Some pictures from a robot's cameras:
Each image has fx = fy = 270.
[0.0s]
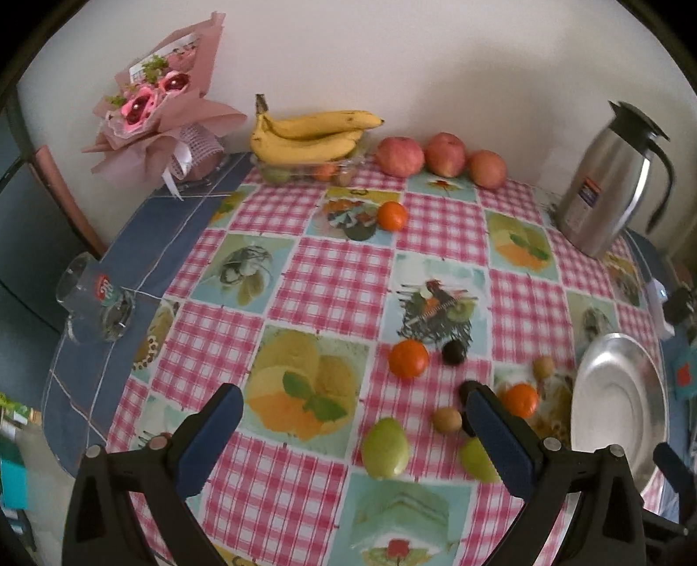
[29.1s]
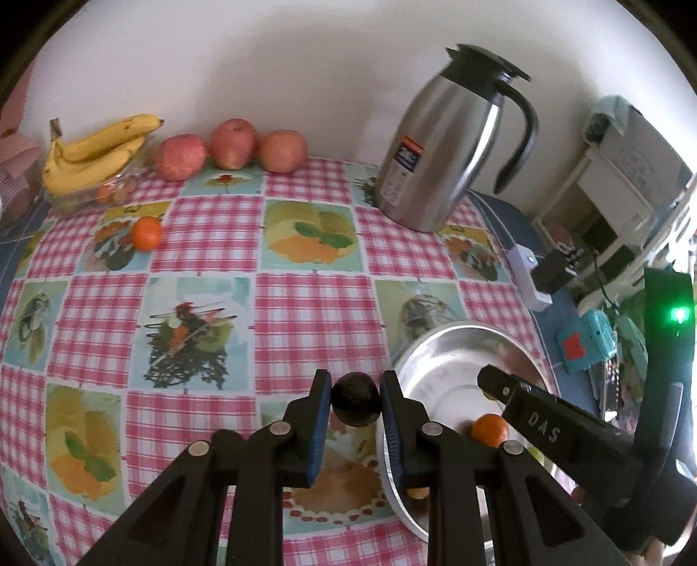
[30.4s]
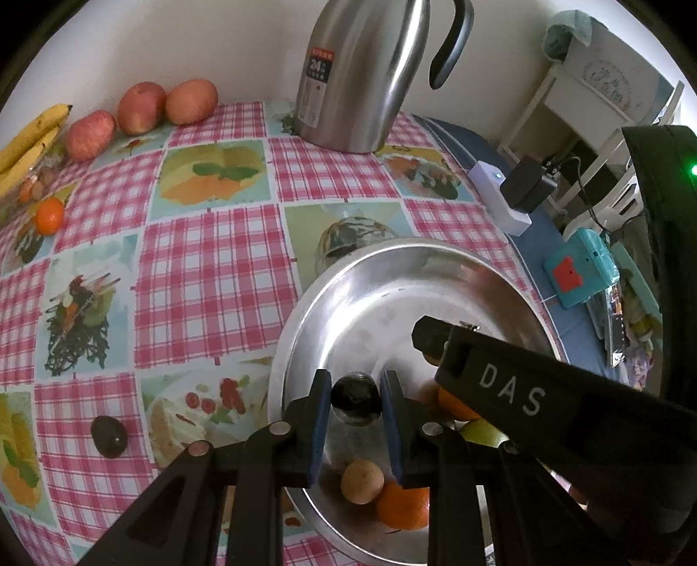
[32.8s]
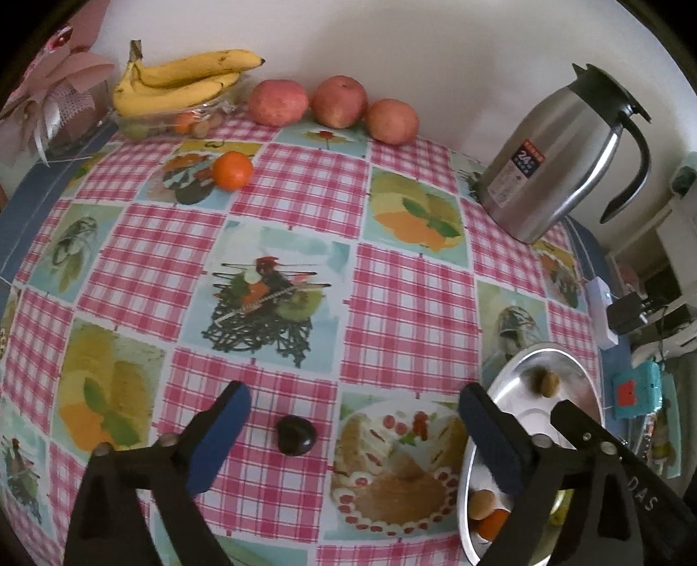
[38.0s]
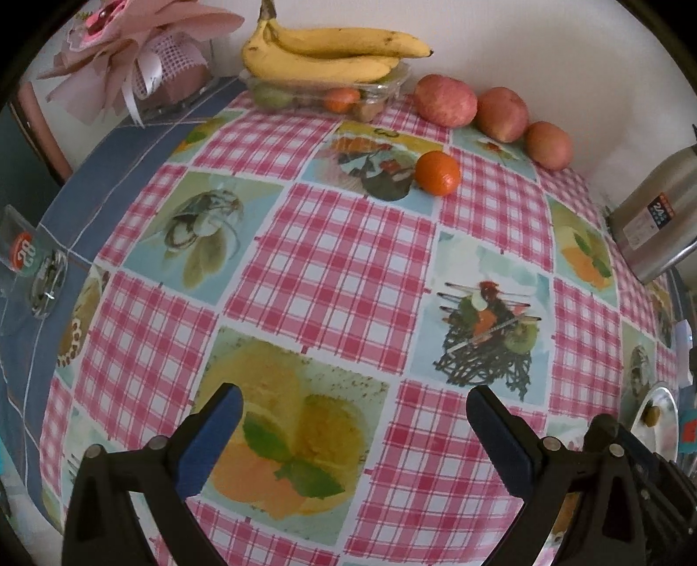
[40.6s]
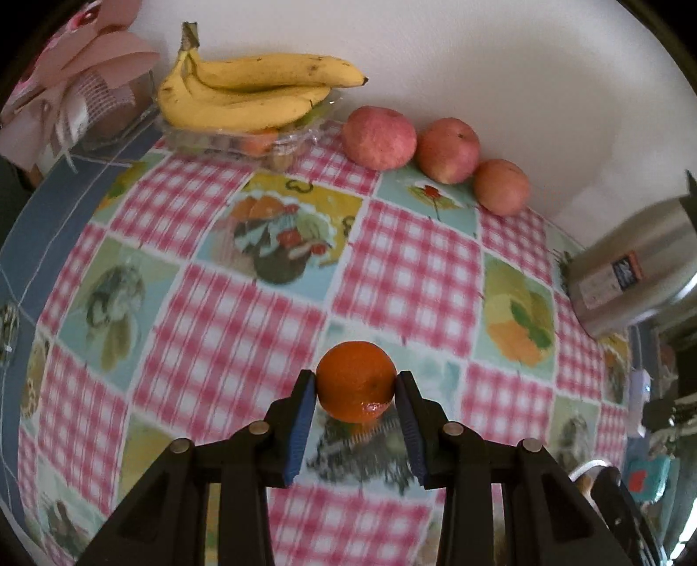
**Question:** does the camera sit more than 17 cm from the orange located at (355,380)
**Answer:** no

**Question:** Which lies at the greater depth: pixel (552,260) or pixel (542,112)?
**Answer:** Pixel (552,260) lies farther out.

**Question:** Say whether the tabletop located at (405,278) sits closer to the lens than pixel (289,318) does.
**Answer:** no

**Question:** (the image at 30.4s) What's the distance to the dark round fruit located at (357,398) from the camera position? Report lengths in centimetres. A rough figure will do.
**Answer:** It's about 11 cm away.

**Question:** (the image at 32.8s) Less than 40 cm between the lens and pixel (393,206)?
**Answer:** yes

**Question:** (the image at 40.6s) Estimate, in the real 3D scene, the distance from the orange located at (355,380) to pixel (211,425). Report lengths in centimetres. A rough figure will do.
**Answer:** Straight line: 12 cm.

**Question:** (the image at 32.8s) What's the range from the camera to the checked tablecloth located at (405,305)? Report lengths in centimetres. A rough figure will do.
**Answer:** I'd estimate 22 cm.

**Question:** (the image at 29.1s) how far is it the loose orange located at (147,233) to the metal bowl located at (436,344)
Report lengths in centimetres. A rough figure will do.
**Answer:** ~32 cm

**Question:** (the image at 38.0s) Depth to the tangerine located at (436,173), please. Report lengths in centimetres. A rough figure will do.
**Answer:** About 20 cm.

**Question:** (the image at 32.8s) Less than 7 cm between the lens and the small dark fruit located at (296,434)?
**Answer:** no

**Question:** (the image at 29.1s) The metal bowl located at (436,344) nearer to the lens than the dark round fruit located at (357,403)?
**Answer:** no

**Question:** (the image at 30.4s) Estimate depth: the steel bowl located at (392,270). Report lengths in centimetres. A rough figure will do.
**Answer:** It's 19 cm away.

